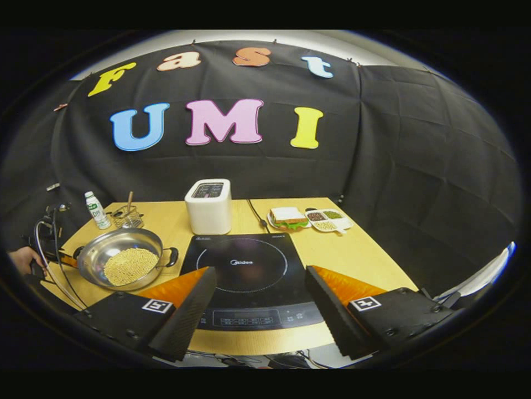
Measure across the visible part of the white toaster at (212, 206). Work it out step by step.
True size ≈ 12.9 cm
Opposite edges: (186, 207), (231, 206)
Apparent size = √((231 - 186)² + (207 - 206)²) = 45 px
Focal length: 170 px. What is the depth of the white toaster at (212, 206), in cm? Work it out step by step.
Depth = focal length × true size / apparent size = 170 × 12.9 / 45 = 48.7 cm
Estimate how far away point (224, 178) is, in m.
0.799
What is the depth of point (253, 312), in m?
0.238
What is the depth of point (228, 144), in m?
0.702
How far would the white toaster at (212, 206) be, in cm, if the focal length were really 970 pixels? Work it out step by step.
Depth = focal length × true size / apparent size = 970 × 12.9 / 45 = 278.1 cm
